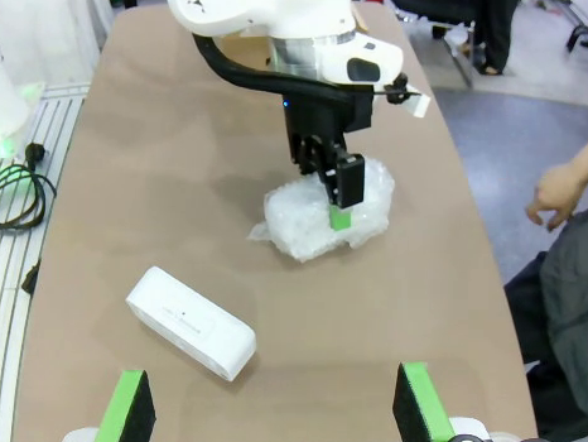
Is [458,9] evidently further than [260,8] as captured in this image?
Yes

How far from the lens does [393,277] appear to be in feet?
1.820

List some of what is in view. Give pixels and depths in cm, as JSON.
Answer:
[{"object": "unwrapped white clock", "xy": [192, 321], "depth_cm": 42.9}]

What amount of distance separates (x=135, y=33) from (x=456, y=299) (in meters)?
0.759

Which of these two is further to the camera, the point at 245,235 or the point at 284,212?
the point at 245,235

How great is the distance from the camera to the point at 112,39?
0.821m

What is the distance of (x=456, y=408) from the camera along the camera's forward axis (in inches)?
18.21

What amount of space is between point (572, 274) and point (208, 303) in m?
0.530

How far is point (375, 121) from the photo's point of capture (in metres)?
0.714

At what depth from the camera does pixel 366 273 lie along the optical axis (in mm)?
556

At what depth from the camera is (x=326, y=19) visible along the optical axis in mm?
388

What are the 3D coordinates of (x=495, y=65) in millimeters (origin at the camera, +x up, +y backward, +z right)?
(904, -2382, 1161)

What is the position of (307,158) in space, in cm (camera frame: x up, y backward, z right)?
(6.9, -50.6, 1.5)

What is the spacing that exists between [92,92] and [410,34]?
230.8 centimetres

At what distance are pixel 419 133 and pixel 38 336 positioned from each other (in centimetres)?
61.7

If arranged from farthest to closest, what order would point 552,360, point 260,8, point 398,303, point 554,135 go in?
point 554,135
point 552,360
point 398,303
point 260,8

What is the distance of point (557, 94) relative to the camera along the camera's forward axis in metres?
2.440

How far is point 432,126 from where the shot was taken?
0.720 m
